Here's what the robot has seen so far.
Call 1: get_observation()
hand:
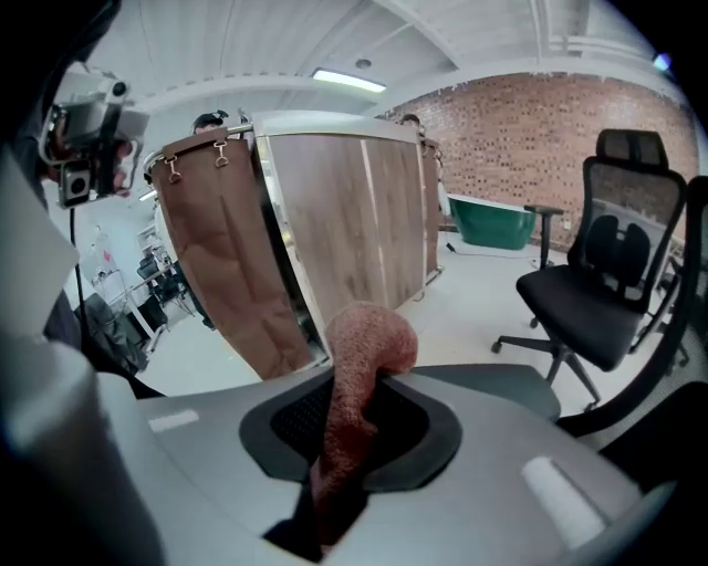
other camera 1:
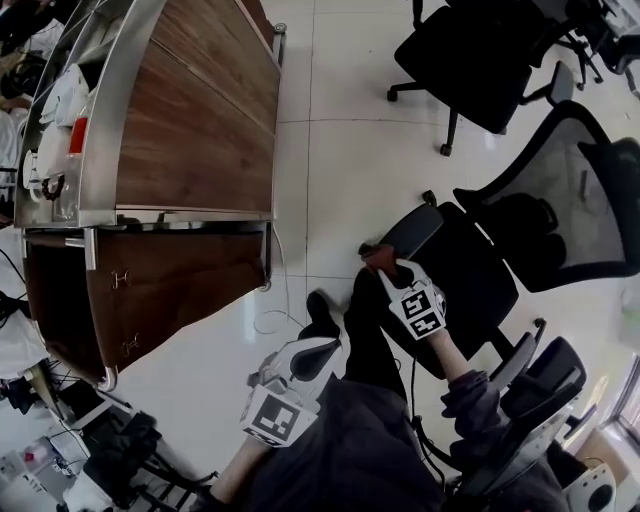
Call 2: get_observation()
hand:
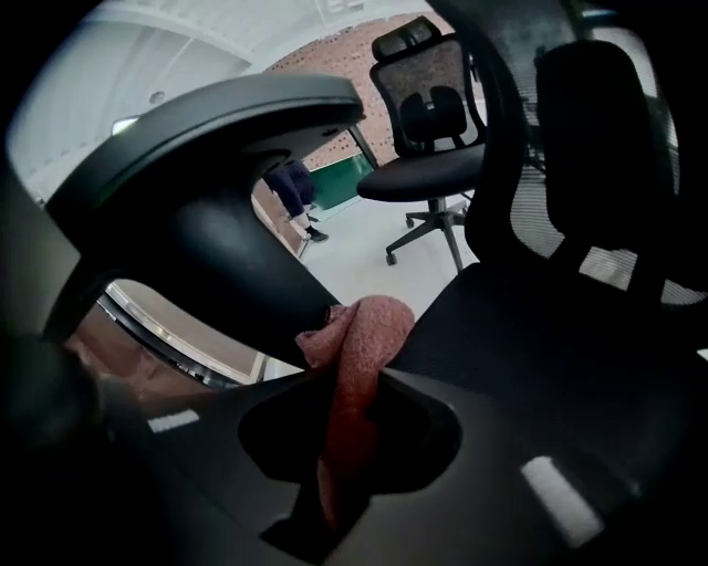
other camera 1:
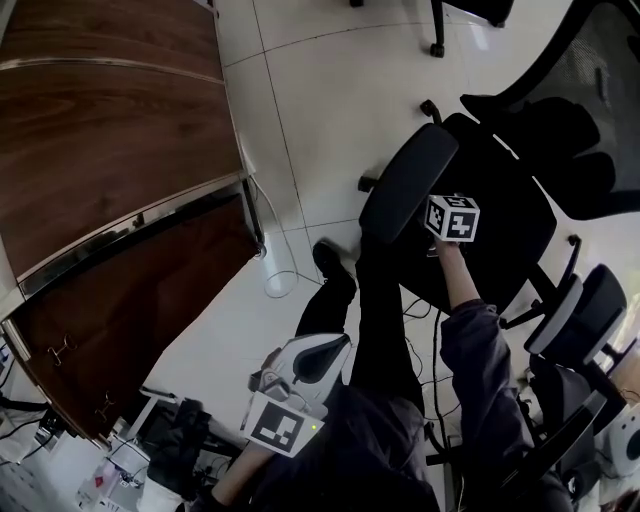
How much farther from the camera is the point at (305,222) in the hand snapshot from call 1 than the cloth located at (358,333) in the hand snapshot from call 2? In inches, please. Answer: 14.9
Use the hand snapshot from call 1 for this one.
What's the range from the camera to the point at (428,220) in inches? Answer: 35.4
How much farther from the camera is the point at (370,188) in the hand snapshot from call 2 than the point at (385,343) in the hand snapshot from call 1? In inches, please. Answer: 18.9
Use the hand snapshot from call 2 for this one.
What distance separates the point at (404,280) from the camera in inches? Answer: 31.2
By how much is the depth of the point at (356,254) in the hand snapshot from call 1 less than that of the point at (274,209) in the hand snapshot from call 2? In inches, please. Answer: 11.5
